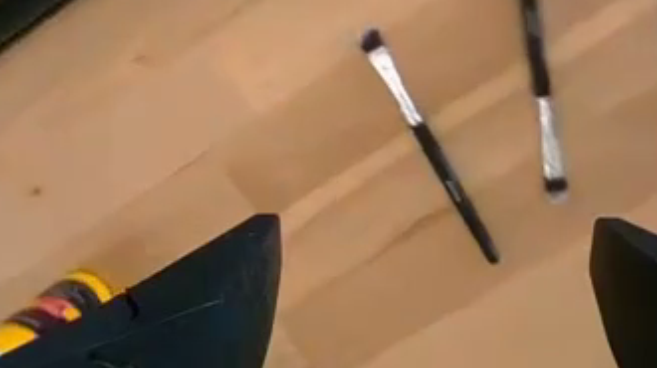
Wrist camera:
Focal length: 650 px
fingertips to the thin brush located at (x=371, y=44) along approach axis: 8.4 inches
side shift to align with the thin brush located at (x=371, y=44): 0.5 inches left
